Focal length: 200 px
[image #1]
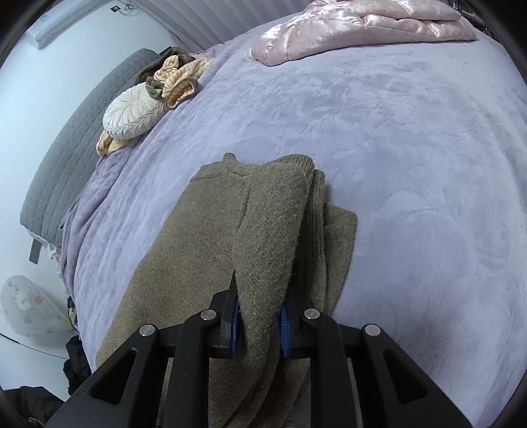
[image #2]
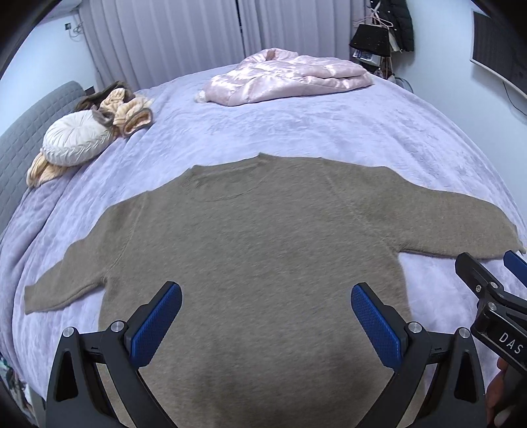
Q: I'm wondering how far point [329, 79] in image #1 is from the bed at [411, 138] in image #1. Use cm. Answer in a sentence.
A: Point [329, 79] in image #1 lies at a distance from the bed at [411, 138] in image #1 of about 15 cm.
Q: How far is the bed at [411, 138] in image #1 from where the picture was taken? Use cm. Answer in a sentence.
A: The scene depth at the bed at [411, 138] in image #1 is 12 cm.
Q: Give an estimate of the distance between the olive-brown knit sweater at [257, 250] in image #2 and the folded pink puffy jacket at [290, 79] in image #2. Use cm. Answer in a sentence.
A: The 3D distance between the olive-brown knit sweater at [257, 250] in image #2 and the folded pink puffy jacket at [290, 79] in image #2 comes to 53 cm.
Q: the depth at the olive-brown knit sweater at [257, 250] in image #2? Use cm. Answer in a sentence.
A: Seen from the camera, the olive-brown knit sweater at [257, 250] in image #2 lies at a depth of 24 cm.
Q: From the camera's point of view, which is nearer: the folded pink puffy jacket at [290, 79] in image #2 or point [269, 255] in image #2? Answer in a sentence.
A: Comparing the folded pink puffy jacket at [290, 79] in image #2 and point [269, 255] in image #2, the smaller distance from the camera belongs to point [269, 255] in image #2.
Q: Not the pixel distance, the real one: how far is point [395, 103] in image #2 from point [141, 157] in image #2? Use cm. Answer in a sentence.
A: Point [395, 103] in image #2 and point [141, 157] in image #2 are 77 cm apart.
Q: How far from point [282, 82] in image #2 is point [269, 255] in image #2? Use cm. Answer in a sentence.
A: The distance from point [269, 255] in image #2 to point [282, 82] in image #2 is 53 cm.
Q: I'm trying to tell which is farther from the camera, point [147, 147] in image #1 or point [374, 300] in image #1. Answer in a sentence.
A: Out of point [147, 147] in image #1 and point [374, 300] in image #1, the one further from the camera is point [147, 147] in image #1.
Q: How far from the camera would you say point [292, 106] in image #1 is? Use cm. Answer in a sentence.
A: In camera coordinates, point [292, 106] in image #1 has a depth of 22 cm.
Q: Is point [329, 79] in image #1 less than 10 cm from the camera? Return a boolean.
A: false
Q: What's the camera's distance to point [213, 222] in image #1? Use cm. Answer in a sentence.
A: The camera's distance to point [213, 222] in image #1 comes out to 18 cm.
